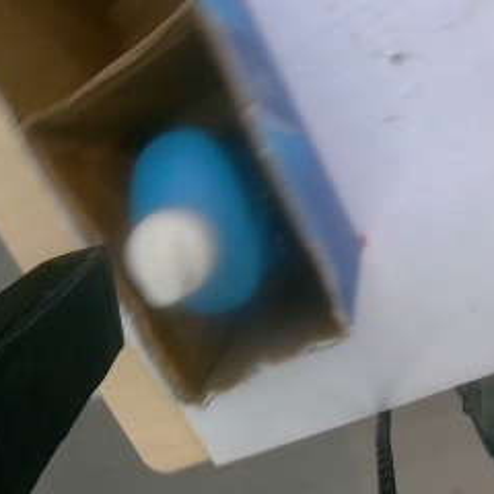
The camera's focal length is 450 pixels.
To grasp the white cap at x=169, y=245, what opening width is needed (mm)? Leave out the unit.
34
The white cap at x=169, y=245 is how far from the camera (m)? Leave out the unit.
0.159
